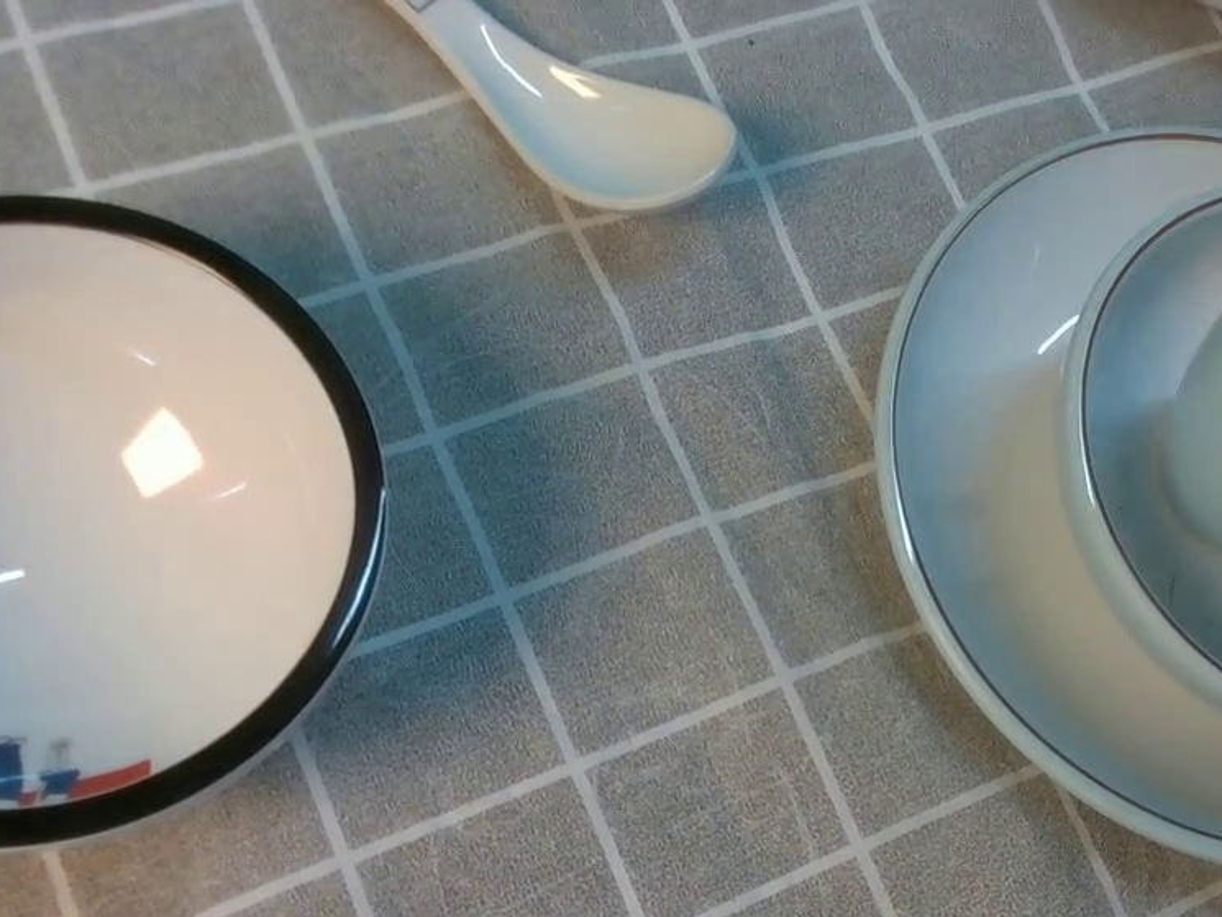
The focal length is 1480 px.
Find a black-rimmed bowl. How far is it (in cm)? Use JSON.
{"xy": [28, 507], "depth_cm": 27.1}
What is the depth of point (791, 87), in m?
0.366
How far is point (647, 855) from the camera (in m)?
0.303
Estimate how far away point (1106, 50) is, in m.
0.395
